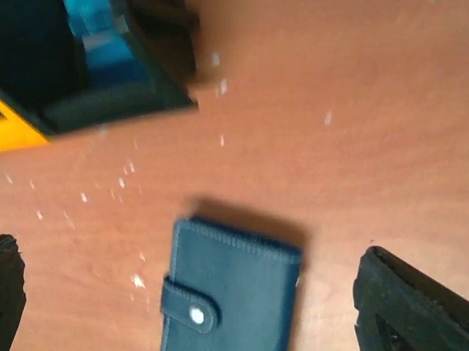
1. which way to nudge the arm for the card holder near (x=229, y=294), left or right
Right
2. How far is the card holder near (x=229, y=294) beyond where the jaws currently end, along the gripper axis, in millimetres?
80 mm
